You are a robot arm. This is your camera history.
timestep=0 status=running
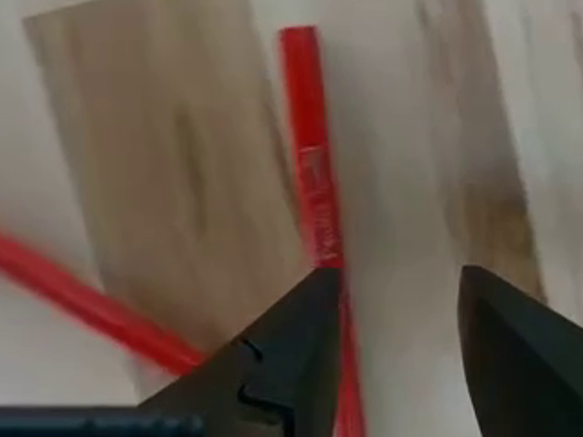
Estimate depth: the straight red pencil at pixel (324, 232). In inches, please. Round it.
5 inches
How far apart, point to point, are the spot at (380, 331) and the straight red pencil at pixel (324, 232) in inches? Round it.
1 inch
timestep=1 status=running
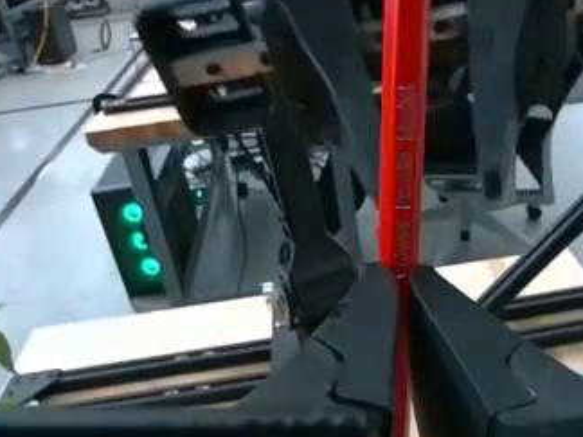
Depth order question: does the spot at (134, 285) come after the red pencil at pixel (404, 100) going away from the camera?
yes
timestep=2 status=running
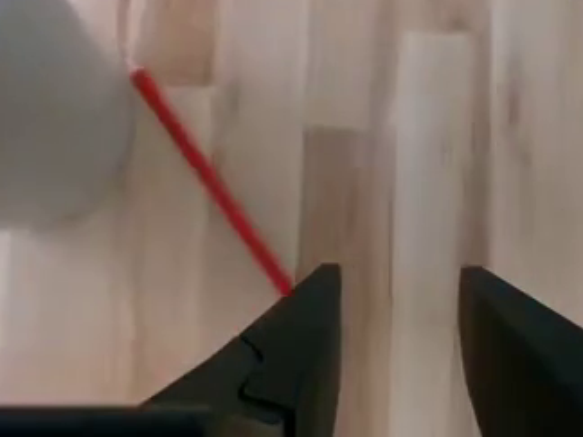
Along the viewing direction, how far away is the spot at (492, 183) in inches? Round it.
10 inches
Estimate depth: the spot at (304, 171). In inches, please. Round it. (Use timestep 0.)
5 inches
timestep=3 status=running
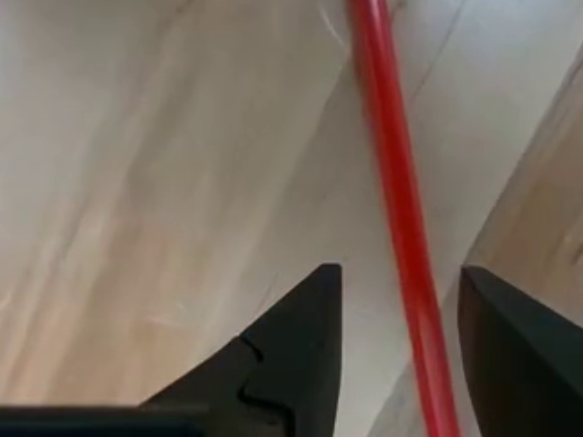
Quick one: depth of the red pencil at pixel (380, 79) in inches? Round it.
5 inches
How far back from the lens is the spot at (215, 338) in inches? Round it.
5 inches
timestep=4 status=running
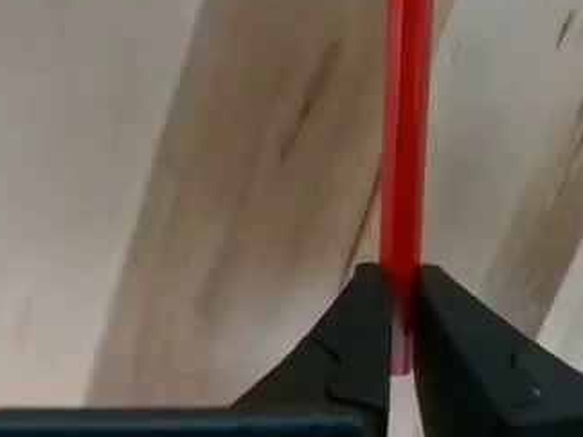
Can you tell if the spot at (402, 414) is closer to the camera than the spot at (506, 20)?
no
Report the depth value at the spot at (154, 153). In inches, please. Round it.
5 inches
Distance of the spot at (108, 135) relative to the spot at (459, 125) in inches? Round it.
3 inches
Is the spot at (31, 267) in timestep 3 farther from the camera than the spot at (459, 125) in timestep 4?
yes
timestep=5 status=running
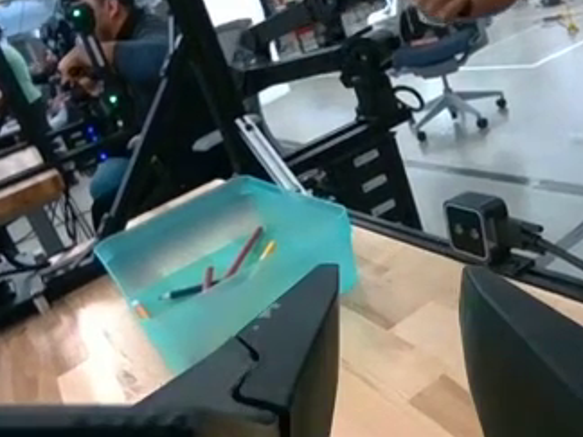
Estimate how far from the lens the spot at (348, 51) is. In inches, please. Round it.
34 inches
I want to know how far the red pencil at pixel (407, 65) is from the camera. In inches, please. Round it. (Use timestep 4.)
4 inches
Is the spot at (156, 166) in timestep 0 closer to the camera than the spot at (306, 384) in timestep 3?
no
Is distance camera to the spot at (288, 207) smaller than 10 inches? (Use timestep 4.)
yes
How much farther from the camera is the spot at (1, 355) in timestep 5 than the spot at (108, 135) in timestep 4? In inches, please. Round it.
21 inches
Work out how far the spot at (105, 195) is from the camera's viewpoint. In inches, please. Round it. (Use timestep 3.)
5 inches
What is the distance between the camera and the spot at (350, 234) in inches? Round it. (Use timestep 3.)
5 inches
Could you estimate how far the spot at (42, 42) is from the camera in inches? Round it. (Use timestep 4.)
4 inches
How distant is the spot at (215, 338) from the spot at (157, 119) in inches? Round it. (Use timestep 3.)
2 inches
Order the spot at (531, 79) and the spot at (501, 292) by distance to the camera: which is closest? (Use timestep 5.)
the spot at (501, 292)
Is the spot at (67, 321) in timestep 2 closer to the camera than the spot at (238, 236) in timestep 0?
no
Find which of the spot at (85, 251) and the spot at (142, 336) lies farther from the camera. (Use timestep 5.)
the spot at (85, 251)
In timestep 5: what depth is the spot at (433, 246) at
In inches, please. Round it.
20 inches
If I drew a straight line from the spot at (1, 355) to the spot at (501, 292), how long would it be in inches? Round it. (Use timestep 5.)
26 inches
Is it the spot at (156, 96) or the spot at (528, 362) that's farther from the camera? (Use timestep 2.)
the spot at (156, 96)
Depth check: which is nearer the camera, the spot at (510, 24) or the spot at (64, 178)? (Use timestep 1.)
the spot at (510, 24)
